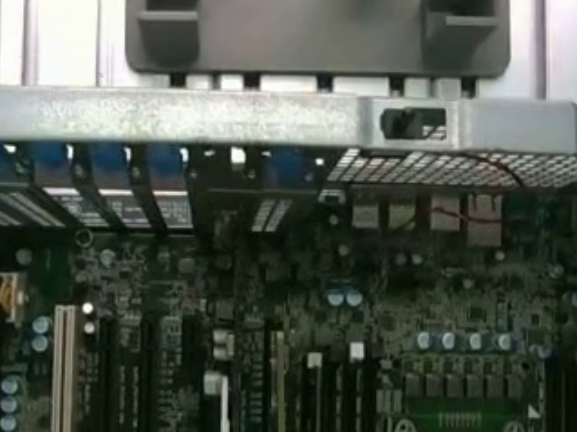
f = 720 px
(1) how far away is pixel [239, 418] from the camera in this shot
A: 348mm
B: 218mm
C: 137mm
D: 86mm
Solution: A
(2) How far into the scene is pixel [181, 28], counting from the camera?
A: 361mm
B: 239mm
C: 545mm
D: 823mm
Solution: A
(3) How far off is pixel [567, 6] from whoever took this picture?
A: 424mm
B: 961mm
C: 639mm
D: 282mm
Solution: A
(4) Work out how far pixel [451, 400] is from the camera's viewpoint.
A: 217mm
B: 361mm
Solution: B
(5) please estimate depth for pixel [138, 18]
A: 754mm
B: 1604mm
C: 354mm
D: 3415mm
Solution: C
